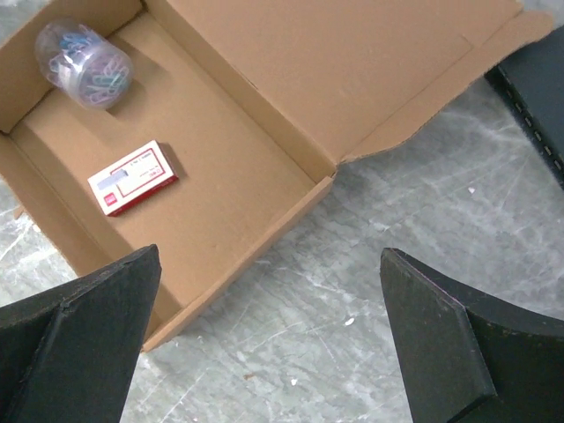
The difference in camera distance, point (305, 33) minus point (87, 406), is 211 mm.
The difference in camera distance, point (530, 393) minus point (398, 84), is -241 mm.
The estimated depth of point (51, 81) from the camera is 328 mm.
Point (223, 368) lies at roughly 321 mm from the camera.
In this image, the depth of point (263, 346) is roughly 321 mm.
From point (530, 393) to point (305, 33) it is 301 mm.
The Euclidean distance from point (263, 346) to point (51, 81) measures 291 mm.
